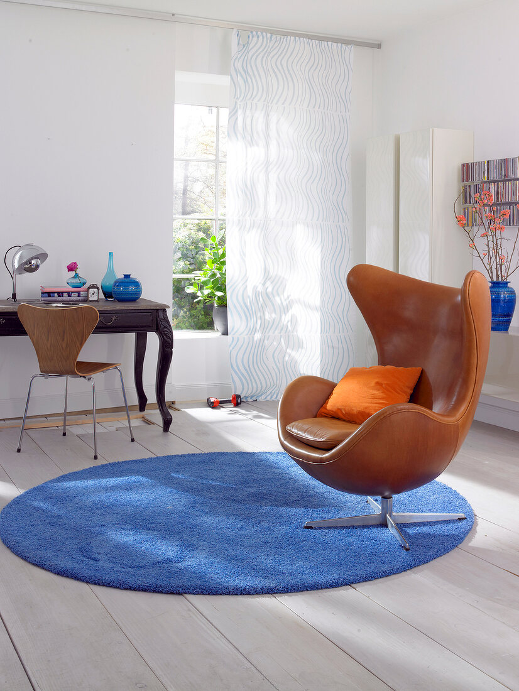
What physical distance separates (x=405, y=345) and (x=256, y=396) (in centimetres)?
237

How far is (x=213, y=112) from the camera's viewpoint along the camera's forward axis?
5.53m

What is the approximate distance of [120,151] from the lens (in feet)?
15.9

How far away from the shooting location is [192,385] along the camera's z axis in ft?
17.6

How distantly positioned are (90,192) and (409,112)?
2.52 metres

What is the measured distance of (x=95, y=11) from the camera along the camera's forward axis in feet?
15.3

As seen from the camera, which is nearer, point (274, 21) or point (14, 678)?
point (14, 678)

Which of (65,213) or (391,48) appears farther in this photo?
(391,48)

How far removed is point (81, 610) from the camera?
2.19 metres

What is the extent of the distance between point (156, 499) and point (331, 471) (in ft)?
3.15

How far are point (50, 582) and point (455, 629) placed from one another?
1.32m

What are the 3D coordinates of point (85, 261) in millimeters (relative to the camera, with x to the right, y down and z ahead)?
(-1191, -577, 4816)

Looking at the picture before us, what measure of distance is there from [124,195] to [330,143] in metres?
1.67

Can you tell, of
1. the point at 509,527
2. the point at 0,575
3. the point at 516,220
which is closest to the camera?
the point at 0,575

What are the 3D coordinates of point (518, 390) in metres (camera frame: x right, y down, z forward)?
(1.51, 0.26, 4.11)

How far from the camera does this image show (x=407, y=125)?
5477 mm

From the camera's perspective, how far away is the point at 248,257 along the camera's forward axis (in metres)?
5.24

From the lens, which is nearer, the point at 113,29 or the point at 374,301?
the point at 374,301

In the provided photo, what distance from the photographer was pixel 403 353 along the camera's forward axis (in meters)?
3.16

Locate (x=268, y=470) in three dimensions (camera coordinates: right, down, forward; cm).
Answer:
(5, 65, 365)

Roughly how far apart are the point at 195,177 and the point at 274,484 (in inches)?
117

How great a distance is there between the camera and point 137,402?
5094mm

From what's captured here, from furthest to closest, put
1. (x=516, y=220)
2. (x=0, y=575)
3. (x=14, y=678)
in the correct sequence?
(x=516, y=220), (x=0, y=575), (x=14, y=678)
